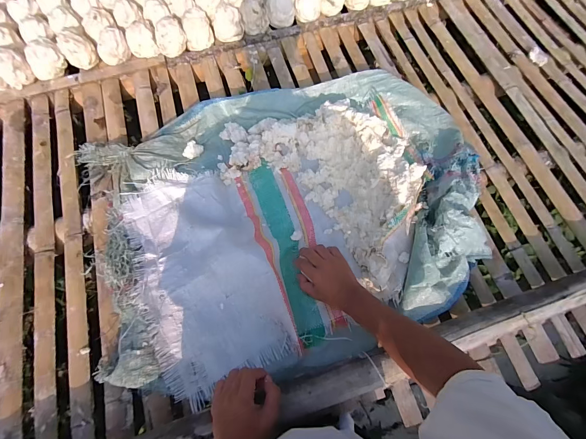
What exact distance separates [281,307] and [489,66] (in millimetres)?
907

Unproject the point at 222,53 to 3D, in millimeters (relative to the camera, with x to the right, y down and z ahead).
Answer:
(-211, -498, 898)

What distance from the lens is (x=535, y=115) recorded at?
0.823 metres

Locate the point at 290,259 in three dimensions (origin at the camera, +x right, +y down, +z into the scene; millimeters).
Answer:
(-6, 89, 663)

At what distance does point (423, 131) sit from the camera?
0.759 meters

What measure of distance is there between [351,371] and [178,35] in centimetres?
93.5

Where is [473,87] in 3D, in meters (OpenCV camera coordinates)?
(0.527, -0.385, 0.873)

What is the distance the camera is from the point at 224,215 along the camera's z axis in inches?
27.47

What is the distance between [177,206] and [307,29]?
687 millimetres

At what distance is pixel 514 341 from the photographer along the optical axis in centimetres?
60.7

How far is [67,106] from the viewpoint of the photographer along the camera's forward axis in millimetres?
825

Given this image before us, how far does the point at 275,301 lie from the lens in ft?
1.987

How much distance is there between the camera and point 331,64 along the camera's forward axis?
2.961 feet

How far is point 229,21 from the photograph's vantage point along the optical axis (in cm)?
85.4

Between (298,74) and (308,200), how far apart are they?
40.5 cm

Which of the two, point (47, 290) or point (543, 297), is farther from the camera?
point (47, 290)

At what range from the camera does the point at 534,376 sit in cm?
58.1

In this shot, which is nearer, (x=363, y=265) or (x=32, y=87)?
(x=363, y=265)

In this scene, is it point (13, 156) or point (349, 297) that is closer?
point (349, 297)

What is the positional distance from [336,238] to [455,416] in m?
0.427

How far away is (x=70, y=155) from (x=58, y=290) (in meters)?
0.332

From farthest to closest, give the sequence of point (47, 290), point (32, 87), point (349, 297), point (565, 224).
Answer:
point (32, 87), point (565, 224), point (47, 290), point (349, 297)

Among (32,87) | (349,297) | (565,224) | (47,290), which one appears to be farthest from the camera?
(32,87)
